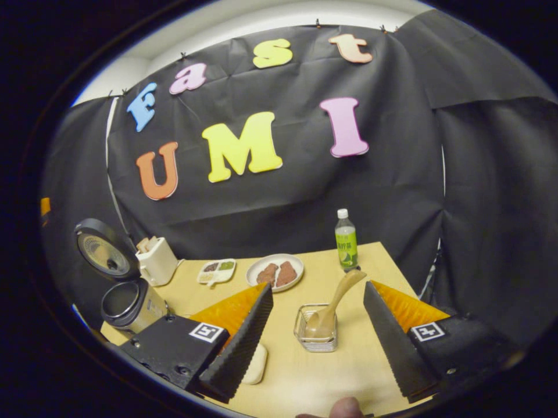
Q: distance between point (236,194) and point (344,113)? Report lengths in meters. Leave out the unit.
0.63
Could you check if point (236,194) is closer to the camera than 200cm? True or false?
true
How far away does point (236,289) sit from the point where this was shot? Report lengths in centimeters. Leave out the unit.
57
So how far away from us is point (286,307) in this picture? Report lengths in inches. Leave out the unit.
18
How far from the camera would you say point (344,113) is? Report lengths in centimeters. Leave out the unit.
67
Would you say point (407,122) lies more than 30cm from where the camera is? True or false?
true
